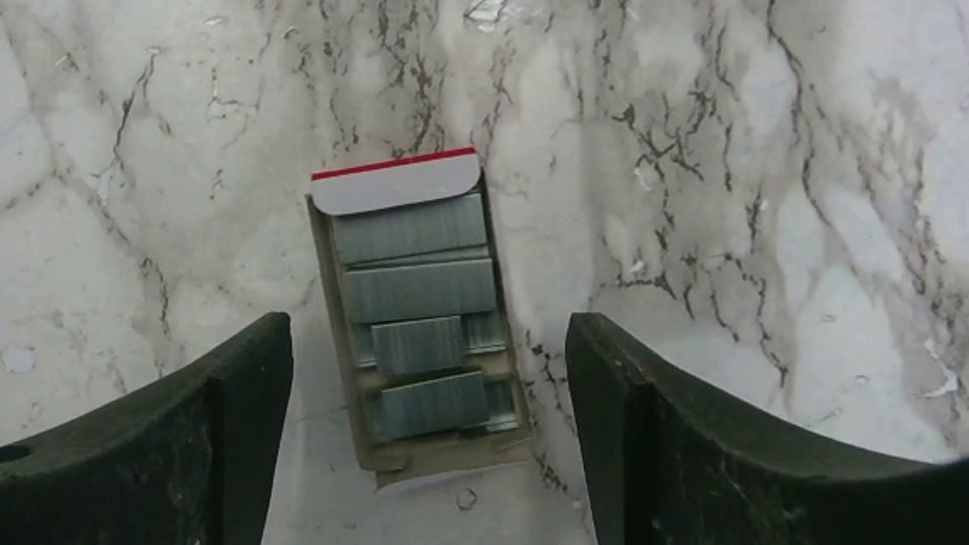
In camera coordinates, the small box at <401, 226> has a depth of 153 millimeters.
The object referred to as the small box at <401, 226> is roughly 74 millimeters long.
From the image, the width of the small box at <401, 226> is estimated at 40 millimeters.
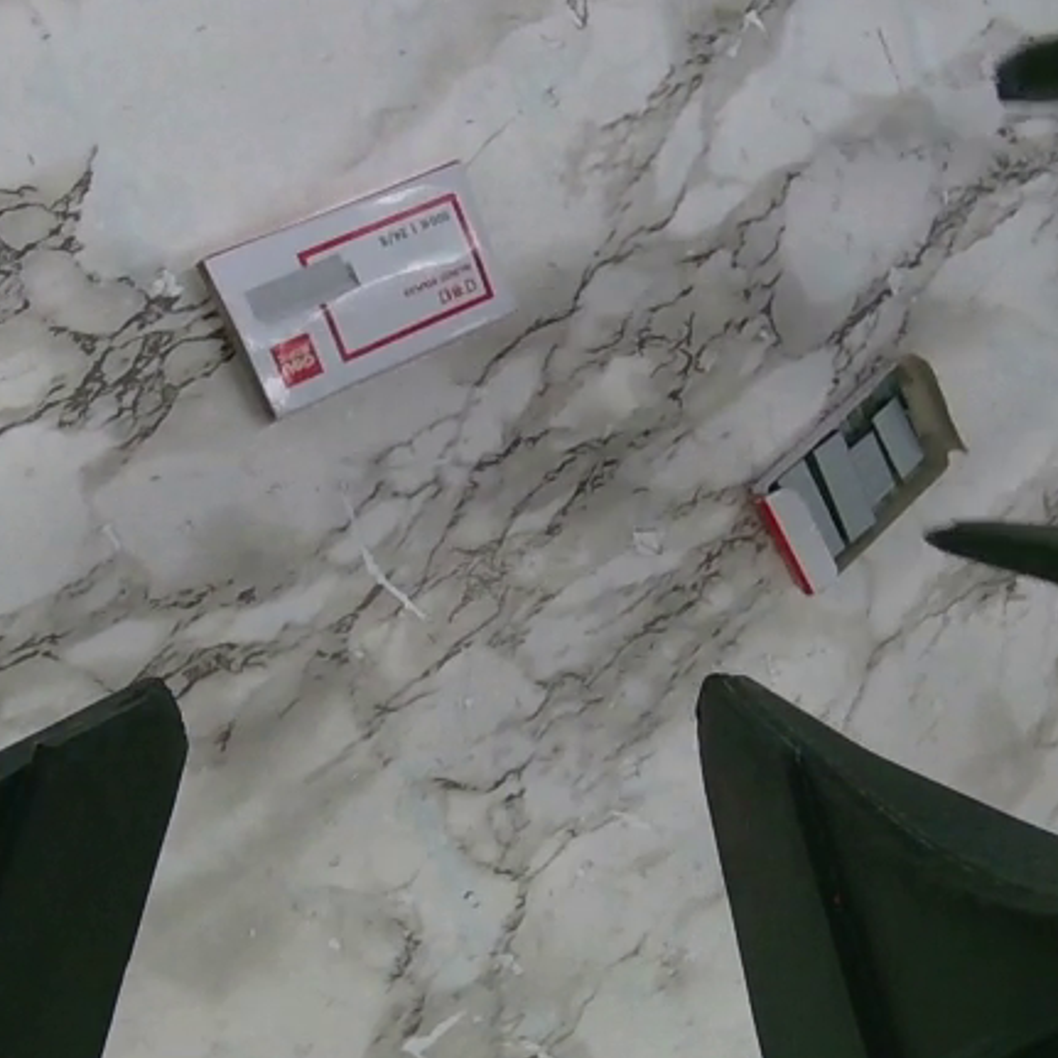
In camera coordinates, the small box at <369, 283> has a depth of 227 millimeters.
